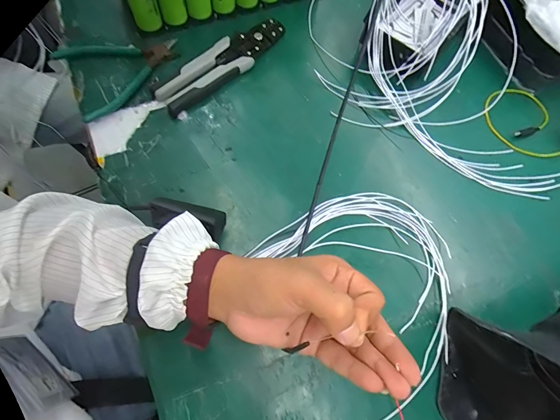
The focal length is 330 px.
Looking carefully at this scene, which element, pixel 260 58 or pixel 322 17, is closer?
pixel 260 58

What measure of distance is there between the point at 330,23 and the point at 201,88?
30.3 centimetres

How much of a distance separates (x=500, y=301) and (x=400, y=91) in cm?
27.2

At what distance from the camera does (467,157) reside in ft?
1.35

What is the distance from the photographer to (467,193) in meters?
0.39

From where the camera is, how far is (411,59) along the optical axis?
1.349 ft

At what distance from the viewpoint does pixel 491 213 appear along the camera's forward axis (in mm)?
389

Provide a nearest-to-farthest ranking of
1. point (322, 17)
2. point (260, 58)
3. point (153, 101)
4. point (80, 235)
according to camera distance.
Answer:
point (80, 235), point (153, 101), point (260, 58), point (322, 17)

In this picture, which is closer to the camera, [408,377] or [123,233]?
[408,377]

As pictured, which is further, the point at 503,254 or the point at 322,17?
the point at 322,17

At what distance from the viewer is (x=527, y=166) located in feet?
1.33

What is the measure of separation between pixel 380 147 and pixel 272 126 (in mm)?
135

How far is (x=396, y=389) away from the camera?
20.4 centimetres

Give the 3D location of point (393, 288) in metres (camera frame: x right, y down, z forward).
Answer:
(0.122, 0.085, 0.355)

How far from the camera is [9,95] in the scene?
1.680 ft

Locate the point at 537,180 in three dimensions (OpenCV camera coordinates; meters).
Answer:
(0.315, -0.036, 0.401)

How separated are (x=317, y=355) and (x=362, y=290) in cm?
6.0

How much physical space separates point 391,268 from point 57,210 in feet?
1.11

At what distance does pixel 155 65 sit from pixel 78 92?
0.10 meters

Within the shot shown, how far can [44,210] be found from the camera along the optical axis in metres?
0.30

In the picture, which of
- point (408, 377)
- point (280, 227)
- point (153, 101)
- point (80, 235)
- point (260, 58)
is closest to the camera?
point (408, 377)

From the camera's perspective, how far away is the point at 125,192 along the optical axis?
0.36 meters

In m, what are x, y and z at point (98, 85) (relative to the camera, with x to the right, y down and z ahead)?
(-0.215, -0.148, 0.387)
